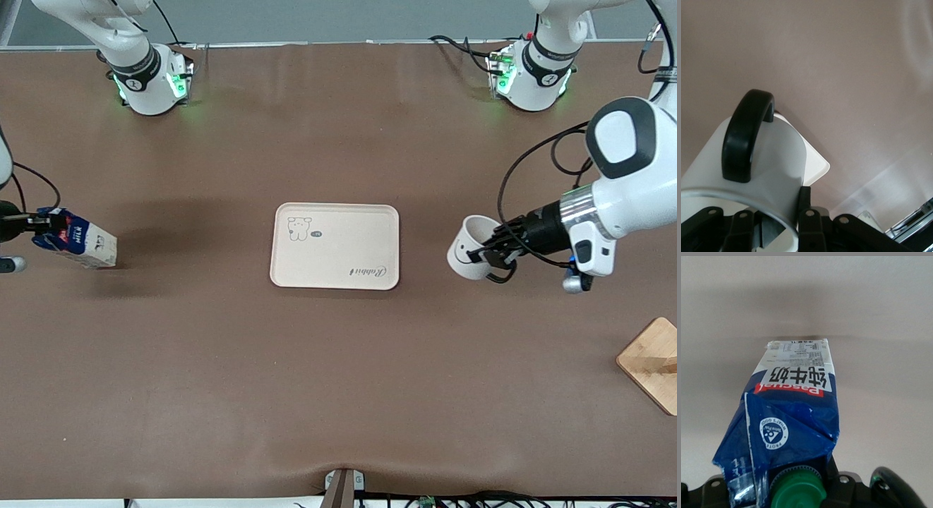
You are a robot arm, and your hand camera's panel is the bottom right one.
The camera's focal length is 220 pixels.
Prompt: Tell me the distance from the viewpoint to the milk at (794, 406).
Response: 12.6cm.

Prompt: The surface at (805, 305) and the surface at (683, 359): which one is nearer to the camera?
Response: The surface at (805, 305).

Prompt: Please tell me whether the surface at (863, 395) or the surface at (695, 447) is farther from the camera.
Response: The surface at (695, 447).

Prompt: From where this photo was taken, how far away is the surface at (700, 332)?
Response: 32.9cm.

Prompt: Tell me the distance between the camera and the surface at (749, 293).
Response: 29.6cm.

